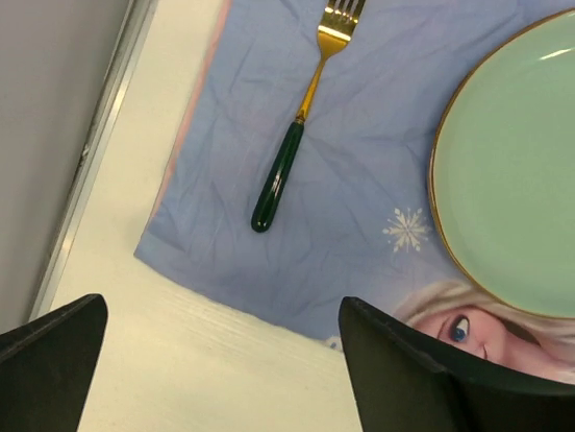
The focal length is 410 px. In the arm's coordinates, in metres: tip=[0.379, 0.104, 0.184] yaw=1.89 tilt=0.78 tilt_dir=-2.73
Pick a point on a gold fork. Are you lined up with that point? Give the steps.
Gold fork: at (340, 20)
Where the gripper would land if lowered straight down: (251, 257)
Error right in the picture ≈ 0.061 m
Error up in the picture ≈ 0.166 m
Picture right, in the arm's axes = (cos(yaw), sin(yaw)) = (cos(1.89), sin(1.89)) = (-0.314, 0.949)
Picture up, in the arm's axes = (-sin(yaw), cos(yaw)) = (-0.949, -0.314)
Move = error right × picture right + error up × picture up = 0.061 × (-0.314, 0.949) + 0.166 × (-0.949, -0.314) = (-0.177, 0.006) m
New position = tip + move = (0.379, 0.104) + (-0.177, 0.006) = (0.202, 0.110) m
Distance to move = √((-0.177)² + 0.006²) = 0.177 m
Lined up (within 0.02 m)? 0.177 ≥ 0.02, so no
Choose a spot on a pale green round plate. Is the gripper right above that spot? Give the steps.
Pale green round plate: at (502, 172)
Where the gripper would land if lowered straight down: (251, 257)
Error right in the picture ≈ 0.175 m
Error up in the picture ≈ 0.062 m
Picture right, in the arm's axes = (cos(yaw), sin(yaw)) = (cos(1.89), sin(1.89)) = (-0.314, 0.949)
Picture up, in the arm's axes = (-sin(yaw), cos(yaw)) = (-0.949, -0.314)
Move = error right × picture right + error up × picture up = 0.175 × (-0.314, 0.949) + 0.062 × (-0.949, -0.314) = (-0.114, 0.147) m
New position = tip + move = (0.379, 0.104) + (-0.114, 0.147) = (0.265, 0.251) m
Distance to move = √((-0.114)² + 0.147²) = 0.186 m
Lined up (within 0.02 m)? 0.186 ≥ 0.02, so no
